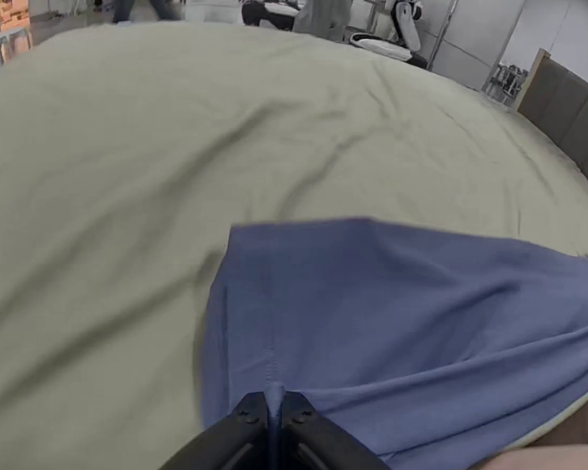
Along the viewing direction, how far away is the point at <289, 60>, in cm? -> About 55.7 centimetres.
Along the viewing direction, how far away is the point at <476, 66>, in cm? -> About 242.1 centimetres.
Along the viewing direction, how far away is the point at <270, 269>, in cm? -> About 17.6 centimetres.
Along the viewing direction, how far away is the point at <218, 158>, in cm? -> About 24.7 centimetres.
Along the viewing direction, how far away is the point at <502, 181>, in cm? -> About 39.6 centimetres.
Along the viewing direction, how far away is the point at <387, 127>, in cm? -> About 39.3 centimetres.
